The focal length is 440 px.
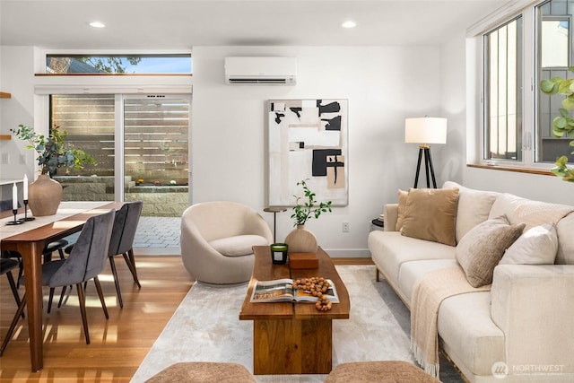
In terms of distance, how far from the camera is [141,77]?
5348 millimetres

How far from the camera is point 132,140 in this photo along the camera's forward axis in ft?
18.1

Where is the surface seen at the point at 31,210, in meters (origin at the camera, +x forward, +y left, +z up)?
(3.41, 1.98, -0.15)

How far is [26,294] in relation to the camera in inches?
102

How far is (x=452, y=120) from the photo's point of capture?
498cm

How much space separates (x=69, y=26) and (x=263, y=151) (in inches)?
95.8

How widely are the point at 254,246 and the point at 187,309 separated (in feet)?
2.64

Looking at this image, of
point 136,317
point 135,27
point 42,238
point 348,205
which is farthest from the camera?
point 348,205

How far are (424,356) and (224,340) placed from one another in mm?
1272

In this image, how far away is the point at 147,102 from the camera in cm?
549

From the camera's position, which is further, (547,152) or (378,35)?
(378,35)

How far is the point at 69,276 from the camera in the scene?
9.37 feet

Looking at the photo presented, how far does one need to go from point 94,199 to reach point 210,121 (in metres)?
1.80

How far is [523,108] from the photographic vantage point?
372 centimetres

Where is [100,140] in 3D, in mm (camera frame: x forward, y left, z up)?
(5484, 2328, 640)

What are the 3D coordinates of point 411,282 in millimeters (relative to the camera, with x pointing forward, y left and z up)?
(2910, -825, -607)

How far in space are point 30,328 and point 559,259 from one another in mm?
2940

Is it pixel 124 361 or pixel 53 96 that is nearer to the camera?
pixel 124 361

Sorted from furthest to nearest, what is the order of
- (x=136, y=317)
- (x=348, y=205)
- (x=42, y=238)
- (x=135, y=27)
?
(x=348, y=205)
(x=135, y=27)
(x=136, y=317)
(x=42, y=238)

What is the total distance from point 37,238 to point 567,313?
2804mm

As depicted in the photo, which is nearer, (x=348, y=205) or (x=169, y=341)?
(x=169, y=341)

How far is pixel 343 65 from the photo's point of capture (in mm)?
5285

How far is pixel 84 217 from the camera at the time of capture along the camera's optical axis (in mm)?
3426
